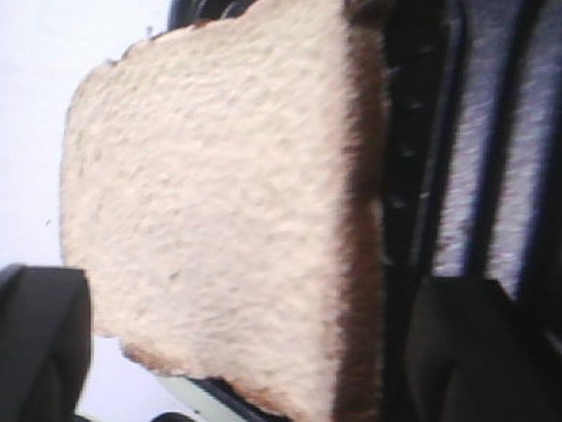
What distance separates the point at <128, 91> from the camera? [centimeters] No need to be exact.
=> About 23 cm from the camera.
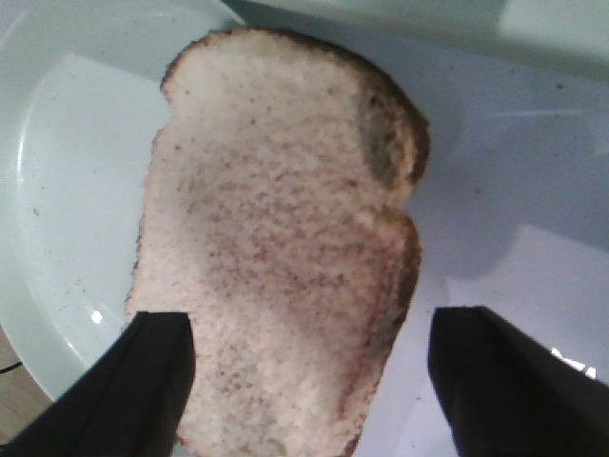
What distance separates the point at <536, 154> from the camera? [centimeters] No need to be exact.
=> About 14 cm from the camera.
